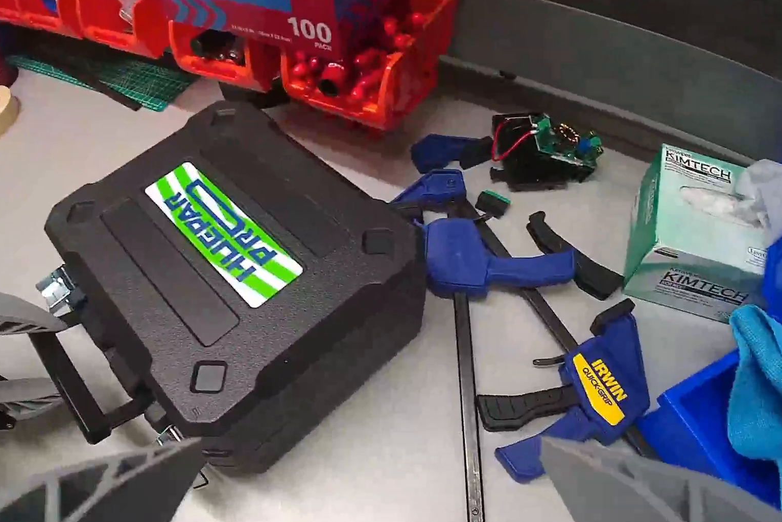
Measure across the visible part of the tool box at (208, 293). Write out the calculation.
Physical size: about 25.9 cm
Opposite edges: (74, 416), (340, 175)
Size in the image = sqrt((340 - 74)^2 + (416 - 175)^2) = 359 px
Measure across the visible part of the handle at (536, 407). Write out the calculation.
Physical size: about 7.5 cm
Opposite edges: (479, 414), (577, 403)
Size in the image = sqrt((577 - 479)^2 + (414 - 403)^2) = 99 px
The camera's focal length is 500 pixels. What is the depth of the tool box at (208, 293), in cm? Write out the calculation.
Distance from the camera = focal length * physical size / size in the image = 500 * 25.9 / 359 = 36.1 cm
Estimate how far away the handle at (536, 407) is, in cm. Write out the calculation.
Distance from the camera = focal length * physical size / size in the image = 500 * 7.5 / 99 = 37.9 cm
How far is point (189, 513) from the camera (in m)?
0.366
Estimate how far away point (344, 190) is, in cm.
37.1
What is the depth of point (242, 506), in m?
0.367
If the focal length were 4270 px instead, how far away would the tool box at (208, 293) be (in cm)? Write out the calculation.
Distance from the camera = focal length * physical size / size in the image = 4270 * 25.9 / 359 = 308.1 cm
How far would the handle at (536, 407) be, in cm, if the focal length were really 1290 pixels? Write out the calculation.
Distance from the camera = focal length * physical size / size in the image = 1290 * 7.5 / 99 = 97.7 cm
